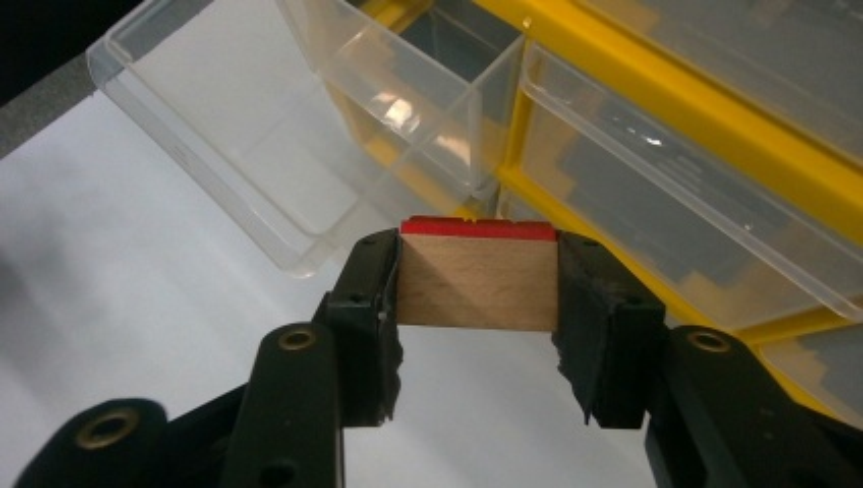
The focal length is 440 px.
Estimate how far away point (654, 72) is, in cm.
11.4
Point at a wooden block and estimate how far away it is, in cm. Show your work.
Pixel: (477, 269)
Opposite edges: (476, 325), (481, 222)
Size in the image = sqrt((481 - 476)**2 + (325 - 222)**2) = 103 px
True size ~ 2.1 cm
Distance from the camera = focal length * true size / size in the image = 440 * 2.1 / 103 = 9.0 cm
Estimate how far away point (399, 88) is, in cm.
17.7
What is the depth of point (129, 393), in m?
0.309
